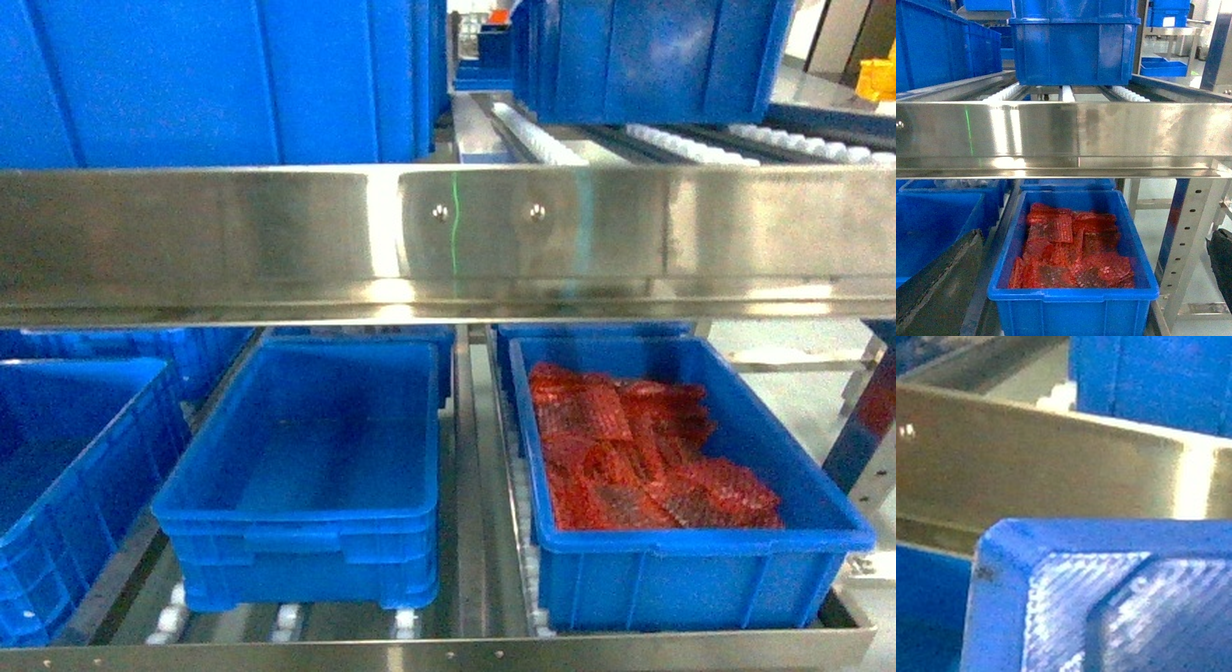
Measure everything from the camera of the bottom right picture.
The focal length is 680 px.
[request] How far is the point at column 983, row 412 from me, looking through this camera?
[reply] 34.9 centimeters
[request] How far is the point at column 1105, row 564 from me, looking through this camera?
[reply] 6.9 centimeters
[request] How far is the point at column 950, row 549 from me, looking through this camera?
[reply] 38.7 centimeters
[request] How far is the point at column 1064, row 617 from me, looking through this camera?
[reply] 6.7 centimeters
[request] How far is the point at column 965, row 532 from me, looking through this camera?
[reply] 38.5 centimeters
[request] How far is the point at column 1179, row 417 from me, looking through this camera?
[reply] 38.5 centimeters
